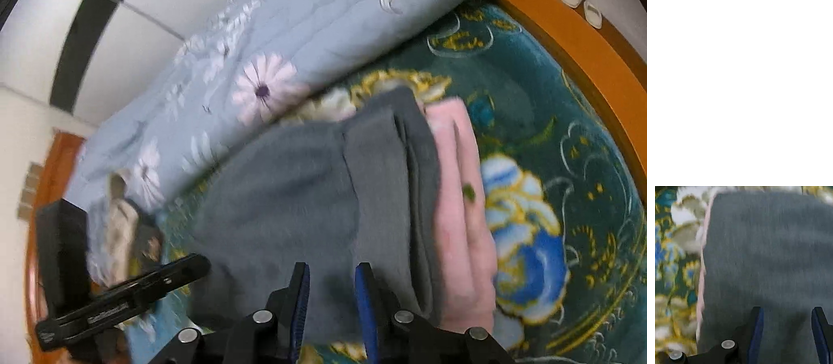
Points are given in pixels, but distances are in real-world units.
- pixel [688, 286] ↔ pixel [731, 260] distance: 5 inches
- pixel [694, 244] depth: 10 inches
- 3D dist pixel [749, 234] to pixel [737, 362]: 4 inches
